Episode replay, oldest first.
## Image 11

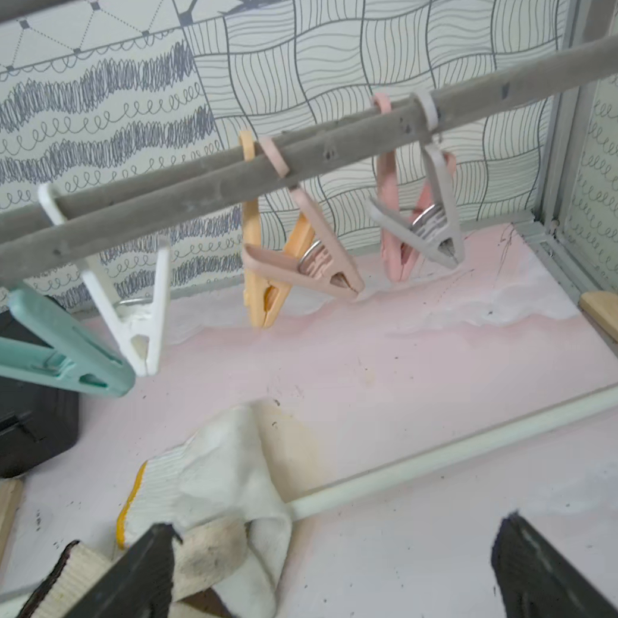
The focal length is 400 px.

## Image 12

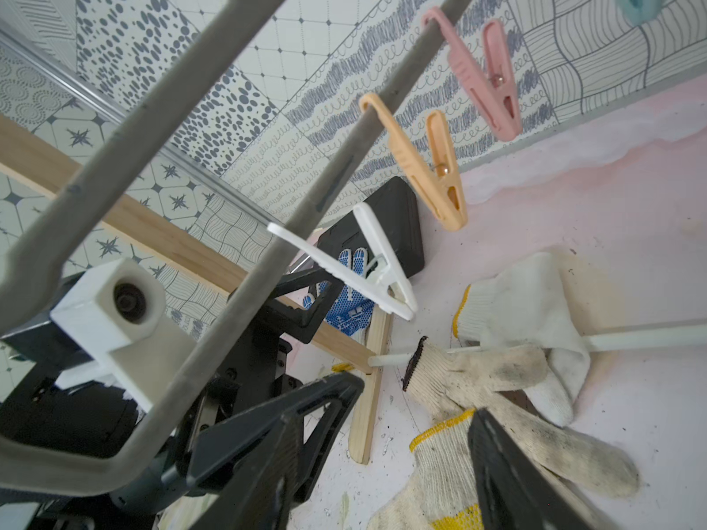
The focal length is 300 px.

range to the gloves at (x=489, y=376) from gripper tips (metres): 0.21
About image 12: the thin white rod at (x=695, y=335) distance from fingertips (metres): 0.27
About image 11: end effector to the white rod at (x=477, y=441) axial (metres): 0.18
